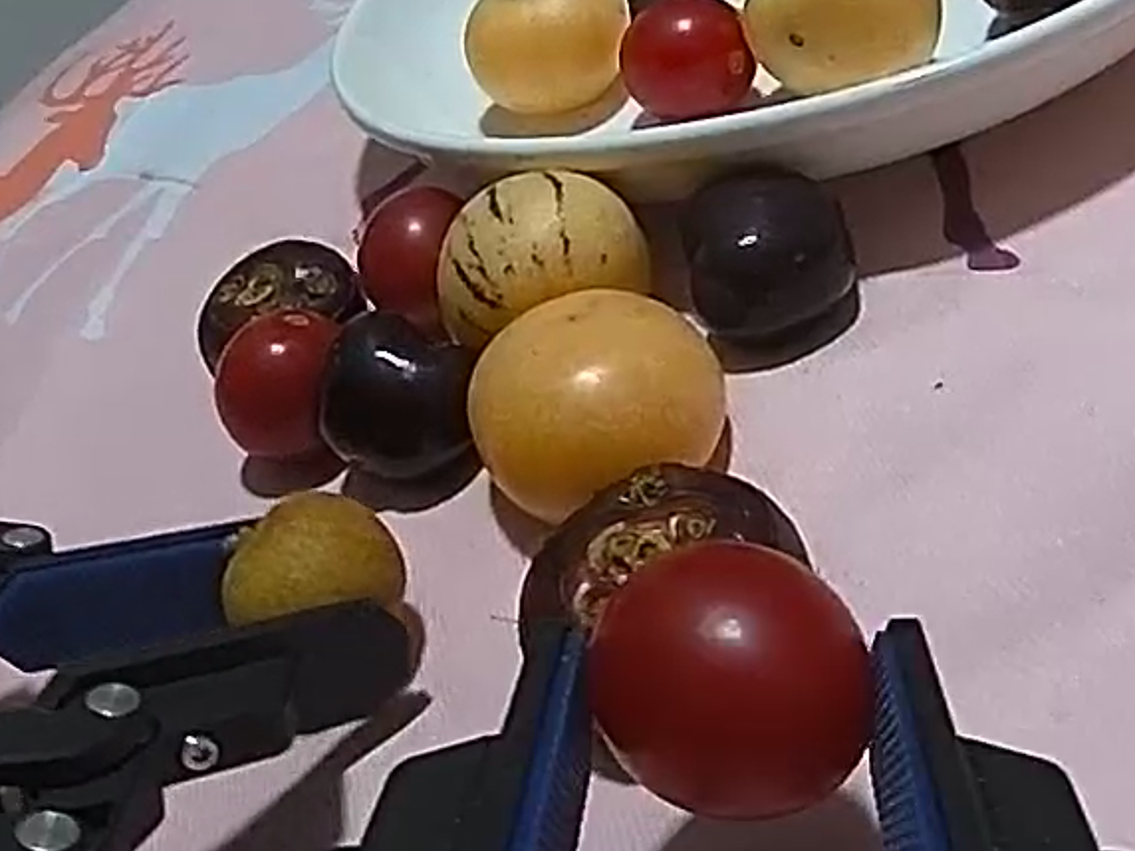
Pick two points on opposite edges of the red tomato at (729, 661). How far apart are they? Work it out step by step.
True size ≈ 2.8 cm
Edges: (729, 542), (729, 818)
Apparent size = 818 − 542 = 276 px
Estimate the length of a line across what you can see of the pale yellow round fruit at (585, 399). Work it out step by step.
True size ≈ 4.1 cm
Edges: (474, 443), (710, 350)
Apparent size = √((710 − 474)² + (443 − 350)²) = 254 px
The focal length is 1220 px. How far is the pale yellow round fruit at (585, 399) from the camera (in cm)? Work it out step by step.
Distance from the camera = focal length × true size ÷ apparent size = 1220 × 4.1 ÷ 254 = 19.7 cm
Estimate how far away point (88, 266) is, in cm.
34.0
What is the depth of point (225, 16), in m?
0.476
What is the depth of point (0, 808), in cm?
11.4
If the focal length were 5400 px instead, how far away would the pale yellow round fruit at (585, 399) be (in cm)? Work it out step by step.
Distance from the camera = focal length × true size ÷ apparent size = 5400 × 4.1 ÷ 254 = 87.2 cm
